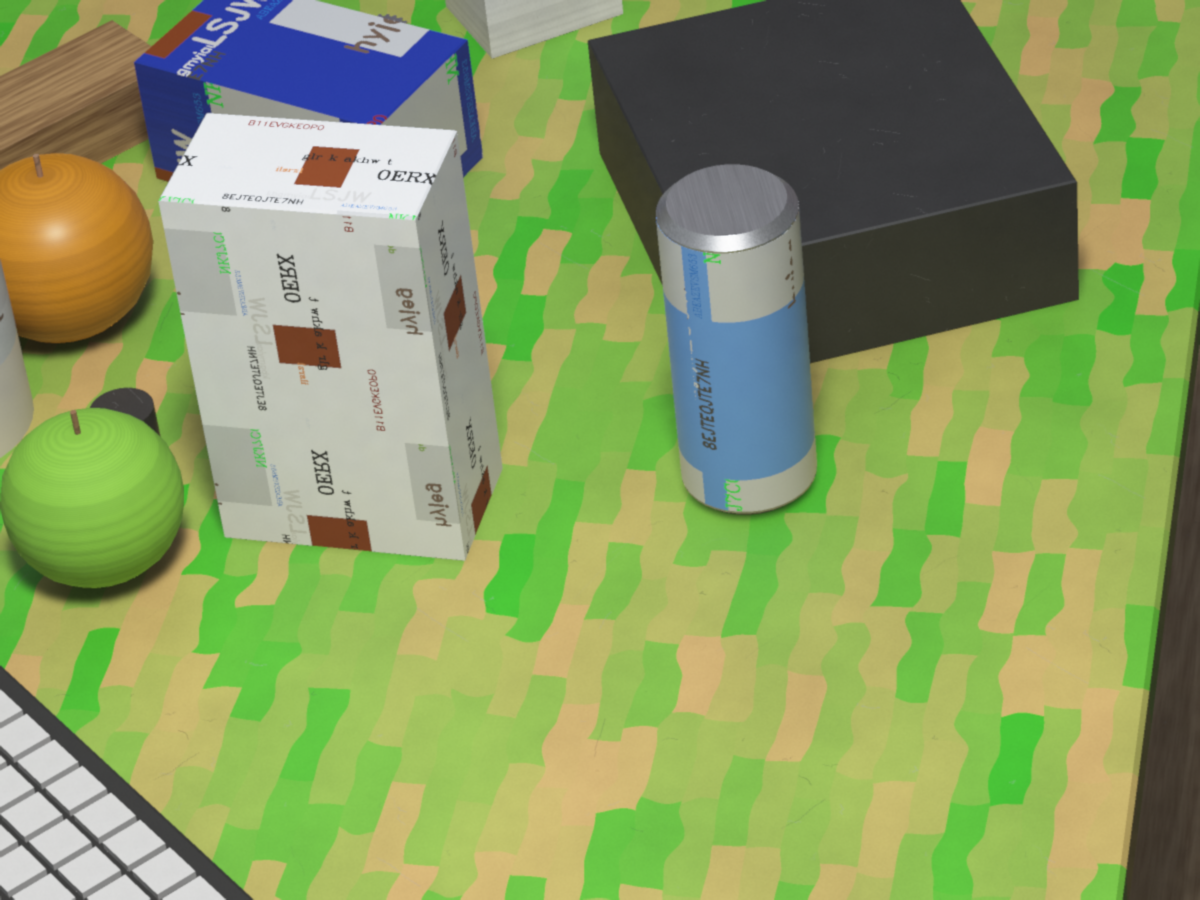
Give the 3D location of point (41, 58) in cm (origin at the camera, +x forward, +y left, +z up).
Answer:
(174.9, 25.0, 17.5)

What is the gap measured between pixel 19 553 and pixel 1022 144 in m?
0.434

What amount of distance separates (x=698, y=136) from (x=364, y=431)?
221mm

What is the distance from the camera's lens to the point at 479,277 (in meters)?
1.647

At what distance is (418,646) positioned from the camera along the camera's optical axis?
147.1cm

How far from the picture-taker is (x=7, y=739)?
1426 mm

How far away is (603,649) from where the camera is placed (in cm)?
146.1

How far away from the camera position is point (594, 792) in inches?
55.21

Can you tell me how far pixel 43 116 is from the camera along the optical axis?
67.42 inches

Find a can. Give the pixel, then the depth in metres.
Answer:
[738, 337], 1.453 metres

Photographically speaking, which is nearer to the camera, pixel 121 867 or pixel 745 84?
pixel 121 867

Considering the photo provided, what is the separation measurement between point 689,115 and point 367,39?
15.5 centimetres

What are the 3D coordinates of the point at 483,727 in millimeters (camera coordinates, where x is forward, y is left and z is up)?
(1434, 43, -102)

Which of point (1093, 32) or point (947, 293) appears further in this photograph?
point (1093, 32)

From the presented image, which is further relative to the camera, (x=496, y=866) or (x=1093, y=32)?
(x=1093, y=32)

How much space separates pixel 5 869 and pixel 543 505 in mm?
273

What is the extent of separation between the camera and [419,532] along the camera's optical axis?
4.928ft

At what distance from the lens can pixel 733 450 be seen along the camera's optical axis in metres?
1.488
